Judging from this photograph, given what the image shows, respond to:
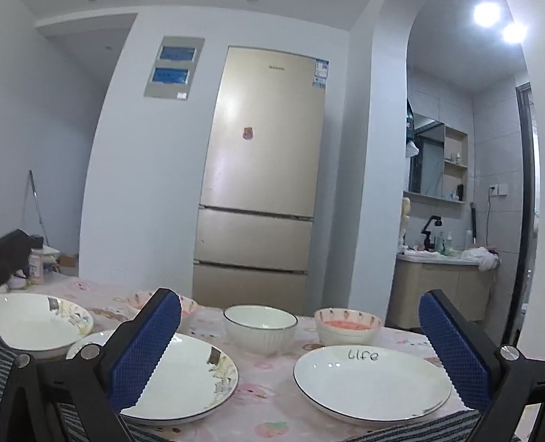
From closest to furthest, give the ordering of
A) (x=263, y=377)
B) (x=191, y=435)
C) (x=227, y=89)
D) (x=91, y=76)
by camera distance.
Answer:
(x=191, y=435) → (x=263, y=377) → (x=227, y=89) → (x=91, y=76)

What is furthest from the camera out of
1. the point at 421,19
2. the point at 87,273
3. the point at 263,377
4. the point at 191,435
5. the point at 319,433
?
the point at 87,273

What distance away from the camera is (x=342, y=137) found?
176.6 cm

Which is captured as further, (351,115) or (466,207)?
(466,207)

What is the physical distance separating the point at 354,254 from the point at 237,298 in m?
0.61

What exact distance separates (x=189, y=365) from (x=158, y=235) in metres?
1.50

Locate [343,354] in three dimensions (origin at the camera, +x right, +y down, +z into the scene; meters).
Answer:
(0.103, 0.202, 0.389)

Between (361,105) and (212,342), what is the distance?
1.48 metres

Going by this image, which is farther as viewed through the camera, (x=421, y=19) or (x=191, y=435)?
(x=421, y=19)

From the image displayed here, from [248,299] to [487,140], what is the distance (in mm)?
2127

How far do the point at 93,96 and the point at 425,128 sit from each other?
3.75 m

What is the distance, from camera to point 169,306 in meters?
0.10

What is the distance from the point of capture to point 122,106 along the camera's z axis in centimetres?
164.8

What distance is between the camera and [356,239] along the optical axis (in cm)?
139.2

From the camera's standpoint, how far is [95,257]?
1.66m

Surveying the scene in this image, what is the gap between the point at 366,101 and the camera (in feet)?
4.67

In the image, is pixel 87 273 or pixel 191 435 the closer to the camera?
pixel 191 435

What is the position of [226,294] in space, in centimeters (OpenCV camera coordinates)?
(-20.5, 32.7, 123.7)

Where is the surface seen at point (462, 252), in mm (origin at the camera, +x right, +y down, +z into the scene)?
(1278, 232, 1633)

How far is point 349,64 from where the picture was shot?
174.7 centimetres

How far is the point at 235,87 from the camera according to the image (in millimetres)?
1230

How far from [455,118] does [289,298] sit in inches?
76.85

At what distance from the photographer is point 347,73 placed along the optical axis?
5.867 ft
